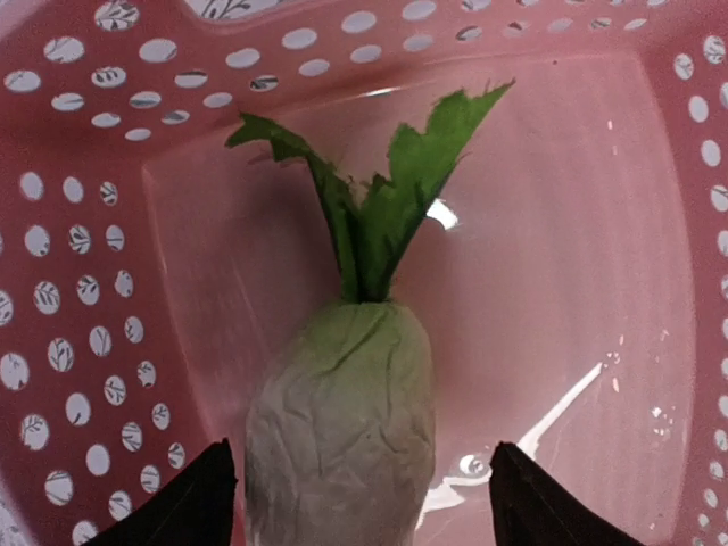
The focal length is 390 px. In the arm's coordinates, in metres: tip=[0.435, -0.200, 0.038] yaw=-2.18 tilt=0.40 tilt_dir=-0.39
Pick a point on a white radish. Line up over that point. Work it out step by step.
White radish: at (342, 422)
Going straight down, the gripper lands at: (362, 464)
Error right in the image ~ -0.004 m
Error up in the image ~ 0.019 m
Image right, in the arm's axes = (cos(yaw), sin(yaw)) = (cos(-2.18), sin(-2.18)) = (-0.572, -0.820)
Image up, in the arm's axes = (-sin(yaw), cos(yaw)) = (0.820, -0.572)
Move = error right * image right + error up * image up = -0.004 * (-0.572, -0.820) + 0.019 * (0.820, -0.572) = (0.018, -0.008) m
Goal = tip + move = (0.435, -0.200) + (0.018, -0.008) = (0.453, -0.208) m
Distance to move = sqrt(0.018**2 + (-0.008)**2) = 0.01970 m
Lined up to begin with (within 0.02 m)? 0.01970 < 0.02, so yes
